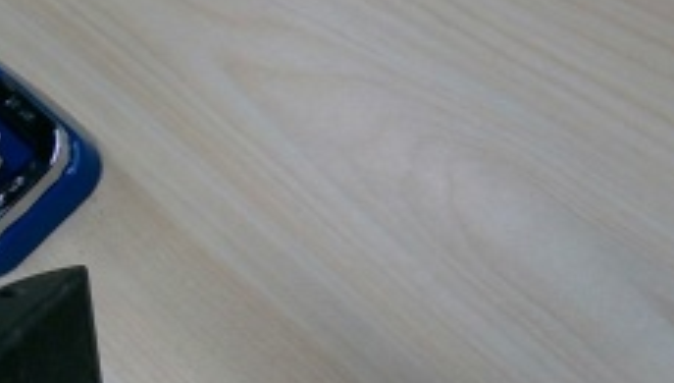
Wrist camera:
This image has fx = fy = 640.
Pick the farther one: point 566,166 or point 578,378.
1: point 578,378
2: point 566,166
2
How long would a straight line from point 478,243 to point 637,281 be?
1: 0.044m
2: 0.021m
3: 0.031m
1
Please verify whether the lens is less than 0.1m from point 251,166.
1: No
2: Yes
1
What is the distance between the camera and point 157,357?
1: 0.575m
2: 0.184m
3: 0.326m
4: 1.016m
2
Camera-to-point 478,243 range?
1: 0.185m
2: 0.331m
1
How far is point 598,260 from me, looking through this camera?
1: 0.312m
2: 0.100m
3: 0.057m
4: 0.177m
4
